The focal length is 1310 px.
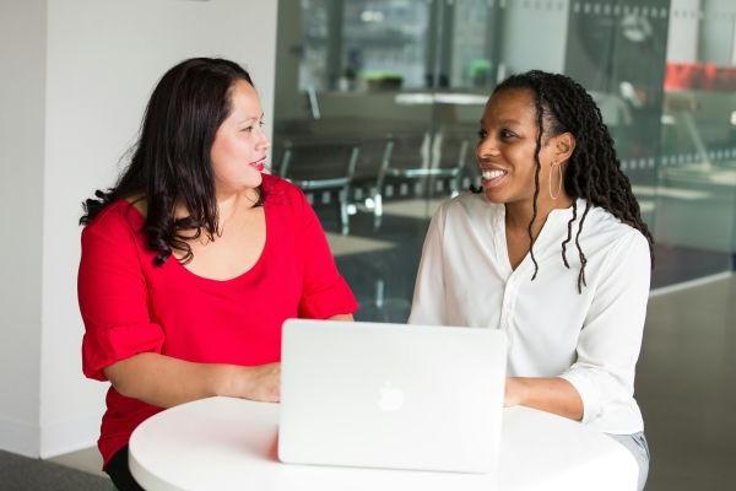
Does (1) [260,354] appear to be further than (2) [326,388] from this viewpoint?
Yes

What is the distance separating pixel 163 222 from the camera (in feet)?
8.90

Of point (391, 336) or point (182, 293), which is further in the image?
point (182, 293)

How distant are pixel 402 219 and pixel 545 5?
1191 mm

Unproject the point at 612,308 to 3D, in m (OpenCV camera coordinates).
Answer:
(0.52, 0.13, 2.78)

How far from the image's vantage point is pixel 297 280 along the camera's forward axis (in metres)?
2.93

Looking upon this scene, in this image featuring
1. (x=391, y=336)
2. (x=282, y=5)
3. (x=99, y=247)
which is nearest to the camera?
(x=391, y=336)

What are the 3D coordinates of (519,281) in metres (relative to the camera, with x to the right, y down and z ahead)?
(0.33, 0.08, 2.88)

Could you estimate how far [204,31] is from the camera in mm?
4918

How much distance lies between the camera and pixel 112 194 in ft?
9.29

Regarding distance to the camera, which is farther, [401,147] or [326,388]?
[401,147]

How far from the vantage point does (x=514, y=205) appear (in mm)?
2959

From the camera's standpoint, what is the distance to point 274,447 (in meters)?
2.24

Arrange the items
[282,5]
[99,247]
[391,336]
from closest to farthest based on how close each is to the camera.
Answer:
1. [391,336]
2. [99,247]
3. [282,5]

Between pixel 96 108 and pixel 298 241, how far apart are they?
70.1 inches

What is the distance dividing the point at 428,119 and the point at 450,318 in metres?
3.16

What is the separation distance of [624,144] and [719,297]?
3.95 ft

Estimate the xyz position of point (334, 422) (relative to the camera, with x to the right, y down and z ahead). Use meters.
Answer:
(-0.05, 0.28, 2.07)

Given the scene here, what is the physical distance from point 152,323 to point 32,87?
1917 millimetres

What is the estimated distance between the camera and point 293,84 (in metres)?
5.98

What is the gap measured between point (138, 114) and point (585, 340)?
2.40 meters

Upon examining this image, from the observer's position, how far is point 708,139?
22.5 feet

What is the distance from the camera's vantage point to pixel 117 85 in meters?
4.58
